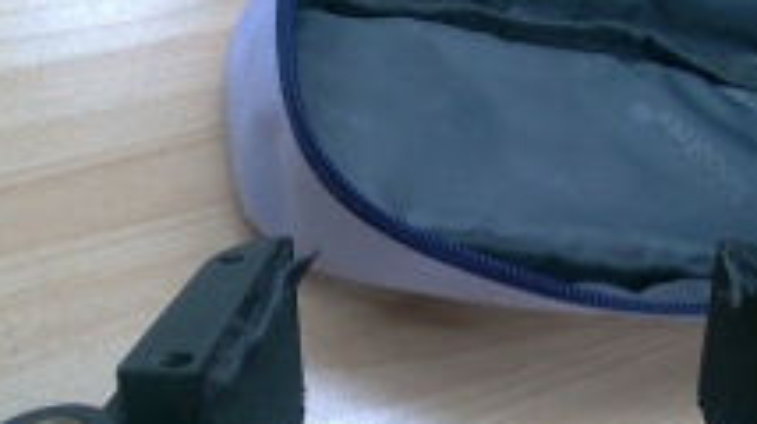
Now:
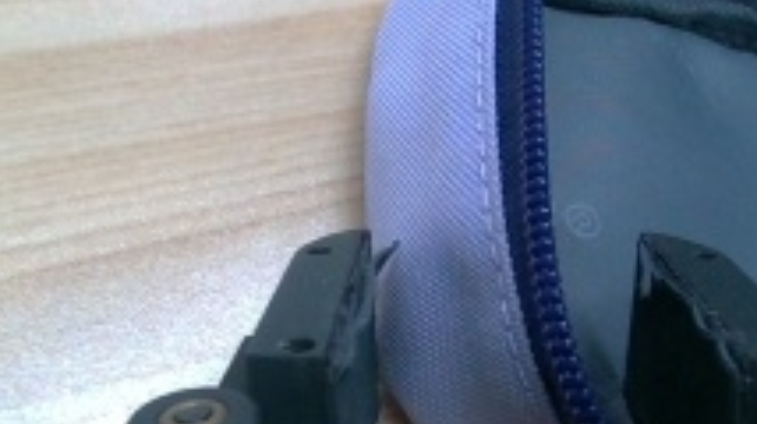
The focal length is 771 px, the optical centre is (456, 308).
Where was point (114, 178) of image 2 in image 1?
[78, 132]
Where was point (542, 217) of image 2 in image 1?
[302, 91]
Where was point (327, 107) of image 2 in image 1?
[206, 87]
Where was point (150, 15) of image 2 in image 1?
[91, 44]
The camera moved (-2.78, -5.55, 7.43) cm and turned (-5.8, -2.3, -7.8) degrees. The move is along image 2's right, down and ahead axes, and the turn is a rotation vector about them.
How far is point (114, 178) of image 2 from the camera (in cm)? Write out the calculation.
Same point in image 1: (78, 132)
Lens distortion: small
Corrected for the turn = (78, 132) rotated by (5.8, 2.3, 7.8) degrees = (137, 3)
Parallax in y = 3 - 178 = -175 px
Pixels from centre = 3 - 308 = -305 px
Depth = (focal length * move down - pixels from centre * move ahead) / parallax = (771 * (-5.55) - (-305) * 7.43) / (-175) = (-4279.05 - (-2266.15)) / (-175) = -2012.9 / (-175) = 11.5 cm
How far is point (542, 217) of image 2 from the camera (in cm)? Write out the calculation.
Same point in image 1: (302, 91)
Lens distortion: small
Corrected for the turn = (302, 91) rotated by (5.8, 2.3, 7.8) degrees = (366, -12)
Parallax in y = -12 - 217 = -229 px
Pixels from centre = -12 - 308 = -320 px
Depth = (focal length * move down - pixels from centre * move ahead) / parallax = (771 * (-5.55) - (-320) * 7.43) / (-229) = (-4279.05 - (-2377.6)) / (-229) = -1901.45 / (-229) = 8.3 cm
